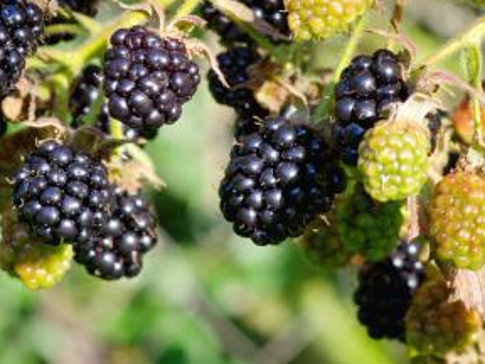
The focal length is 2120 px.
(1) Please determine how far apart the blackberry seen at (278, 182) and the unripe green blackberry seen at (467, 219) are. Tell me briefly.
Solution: Just about 1.3 inches.
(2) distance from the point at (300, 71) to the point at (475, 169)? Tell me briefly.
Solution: I get 1.7 inches.
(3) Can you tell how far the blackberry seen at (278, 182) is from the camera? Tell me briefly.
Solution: 14.6 inches, roughly.
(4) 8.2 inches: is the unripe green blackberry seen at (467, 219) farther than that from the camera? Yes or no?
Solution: Yes.
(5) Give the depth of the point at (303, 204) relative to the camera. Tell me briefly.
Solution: 14.7 inches, roughly.
